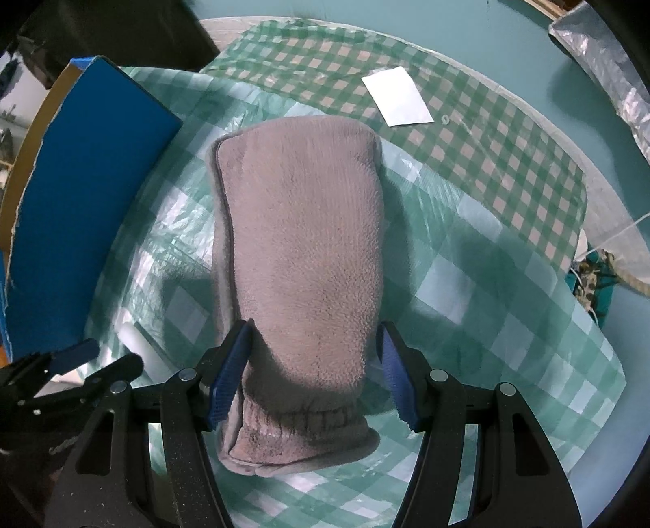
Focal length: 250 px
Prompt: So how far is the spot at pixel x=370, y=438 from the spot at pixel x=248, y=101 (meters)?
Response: about 0.234 meters

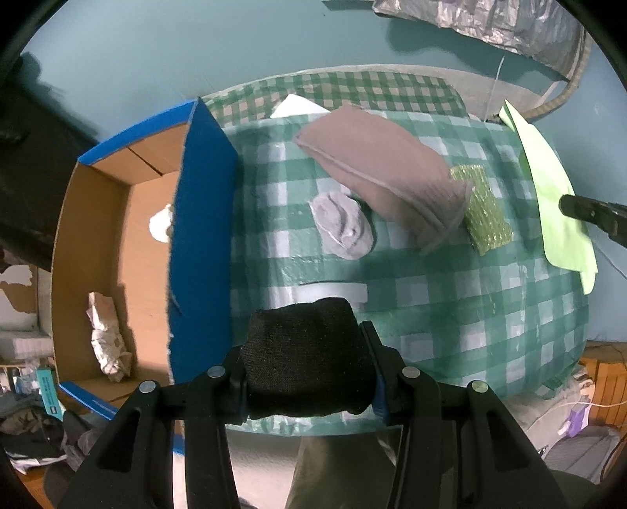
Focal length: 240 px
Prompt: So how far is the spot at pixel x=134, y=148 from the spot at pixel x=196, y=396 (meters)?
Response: about 0.293 meters

